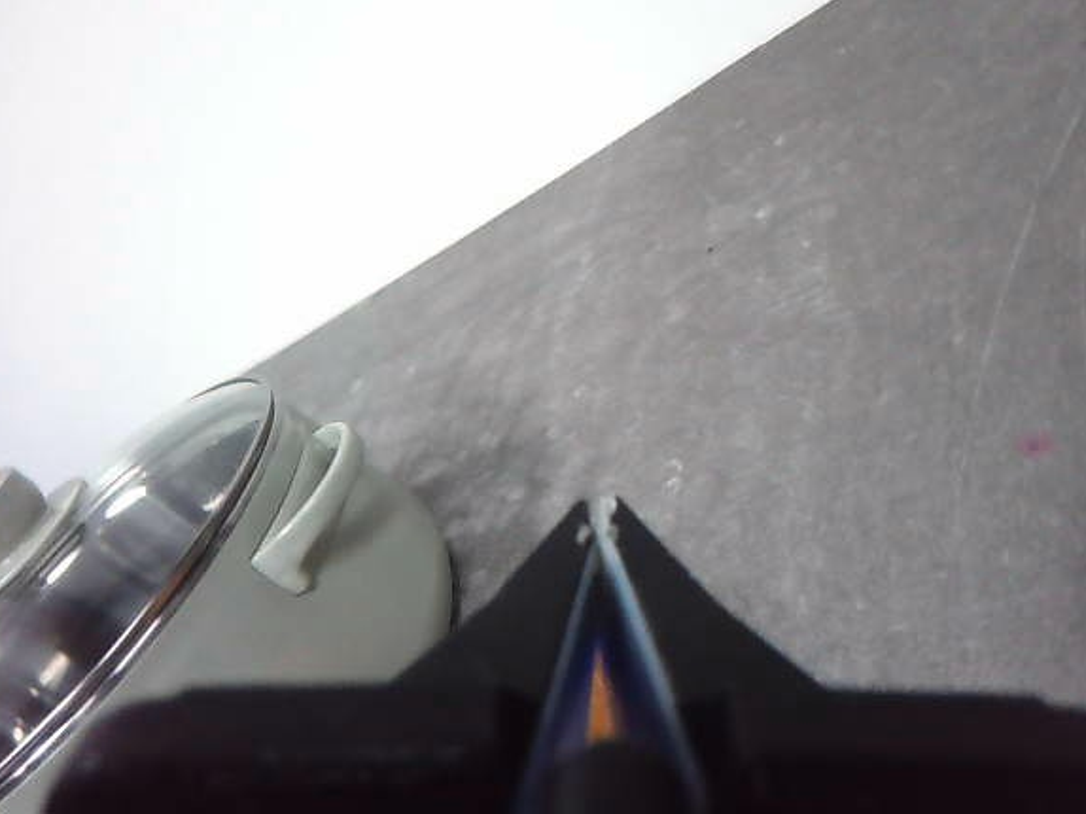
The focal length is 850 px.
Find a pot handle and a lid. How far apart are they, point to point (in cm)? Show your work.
Pot handle: pixel (309, 500), depth ≈ 32.5 cm
Lid: pixel (78, 585), depth ≈ 40.8 cm
Difference in the image plane ≈ 14.8 cm
Depth difference = 40.8 − 32.5 = 8.3 cm
Straight-line distance = √(difference in the image plane² + depth difference²) = √(14.8² + 8.3²) = 17.0 cm
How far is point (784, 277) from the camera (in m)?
0.46
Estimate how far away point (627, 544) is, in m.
0.11
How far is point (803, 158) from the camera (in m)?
0.54
